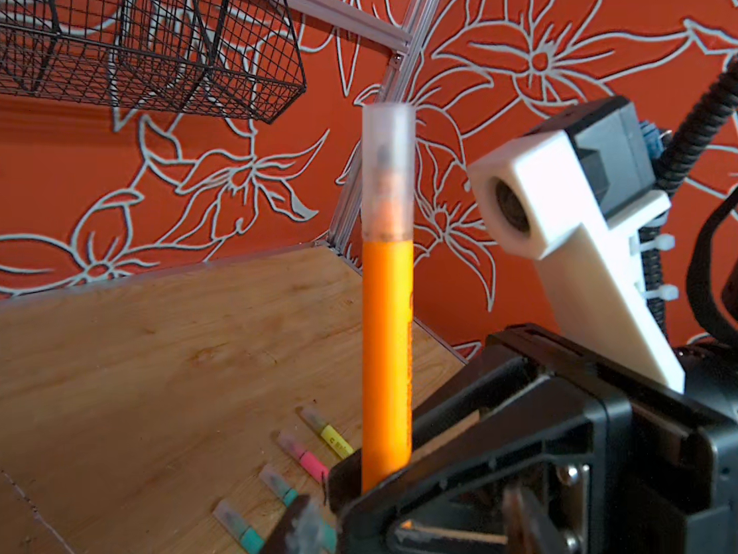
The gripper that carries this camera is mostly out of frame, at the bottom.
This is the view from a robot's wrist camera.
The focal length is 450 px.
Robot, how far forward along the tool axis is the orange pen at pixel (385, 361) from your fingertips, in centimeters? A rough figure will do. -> About 4 centimeters
